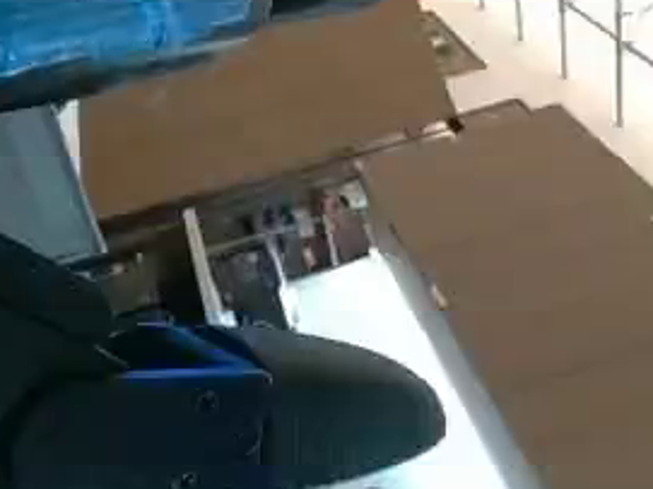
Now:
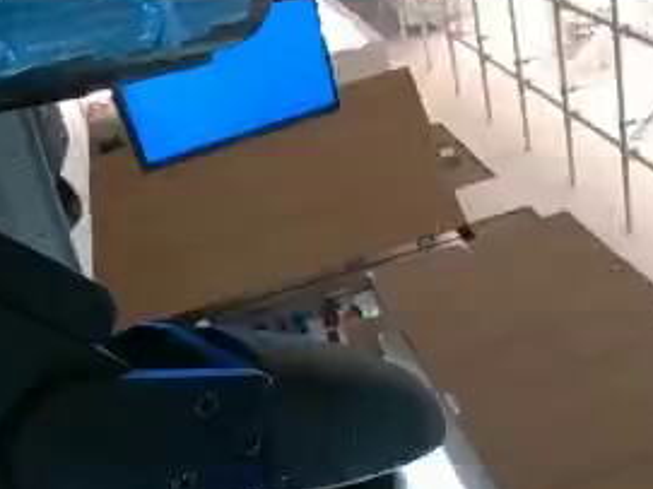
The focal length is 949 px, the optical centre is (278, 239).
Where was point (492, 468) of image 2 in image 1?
[476, 359]
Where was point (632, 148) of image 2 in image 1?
[627, 40]
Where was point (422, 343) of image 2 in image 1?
[410, 235]
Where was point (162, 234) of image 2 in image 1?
[148, 122]
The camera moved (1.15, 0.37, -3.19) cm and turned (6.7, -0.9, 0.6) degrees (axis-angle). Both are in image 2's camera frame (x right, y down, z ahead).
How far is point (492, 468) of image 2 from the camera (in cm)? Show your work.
In image 1: (476, 359)
Lens distortion: small
With the camera's turn undone = (476, 359) rotated by (-6.7, 0.9, -0.6) degrees = (498, 472)
Shift in x = 498 - 492 = 6 px, too small to triangulate
Depth ≈ 294.3 cm
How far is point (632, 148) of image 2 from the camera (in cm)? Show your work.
In image 1: (627, 40)
Lens distortion: small
With the camera's turn undone = (627, 40) rotated by (-6.7, 0.9, -0.6) degrees = (636, 149)
Shift in x = 636 - 632 = 4 px, too small to triangulate
Depth ≈ 441.5 cm
